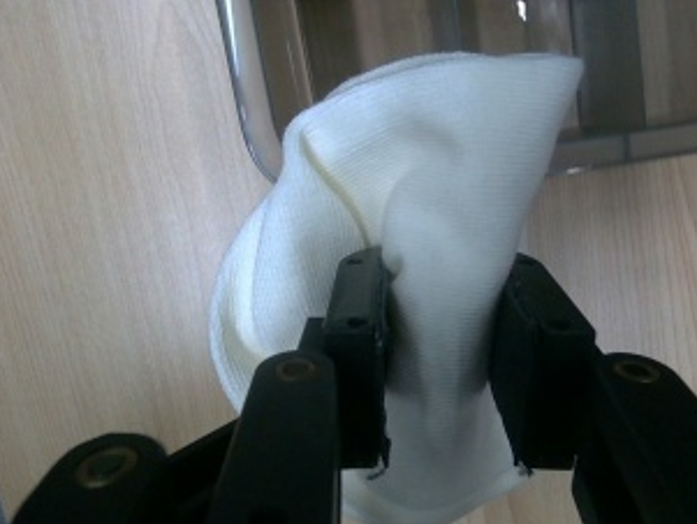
Q: Distance between the white cloth at (406, 223) and point (512, 163) please
Use centimeters. No need to be exact. Digits only.
A: 2
Q: Distance between point (56, 128) and point (269, 402) please
Use centimeters. No need to be exact. Digits only.
A: 20
Q: Distance between point (598, 198) and point (61, 348) please
Use centimeters. No need to be exact. Digits only.
A: 25
Q: Distance between point (575, 221) and point (434, 328) please
Use centimeters. No need to be exact. Digits only.
A: 15
Q: How far off is point (598, 198) from whoever took this picture, in centimeters? No need to be exact. Digits only.
A: 21
Q: Compute the depth of the white cloth at (406, 223) in camera coordinates. Use centimeters. No need to be exact. Digits only.
A: 9
Q: Does point (434, 328) lie farther from the camera than point (269, 402)?
A: yes
Q: Please tell me the depth of point (512, 163) as seen from the camera. Use centimeters. No need to be exact. Digits only.
A: 8
